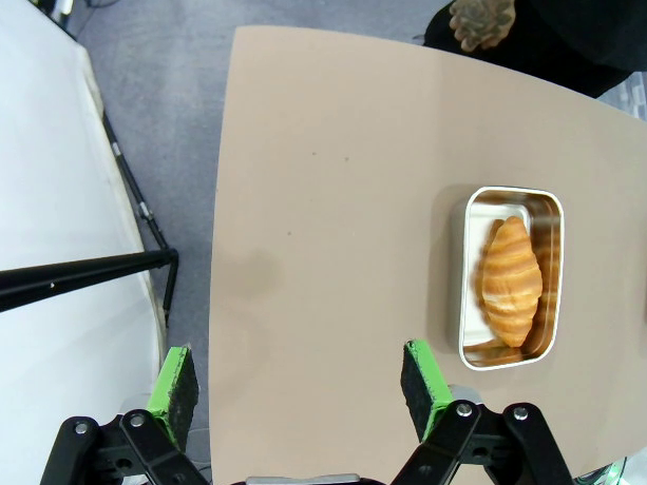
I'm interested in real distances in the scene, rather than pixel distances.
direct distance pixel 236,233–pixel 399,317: 193 mm.
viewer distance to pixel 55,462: 66 mm.
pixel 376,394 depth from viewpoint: 401 mm.
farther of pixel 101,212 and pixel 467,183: Pixel 101,212.
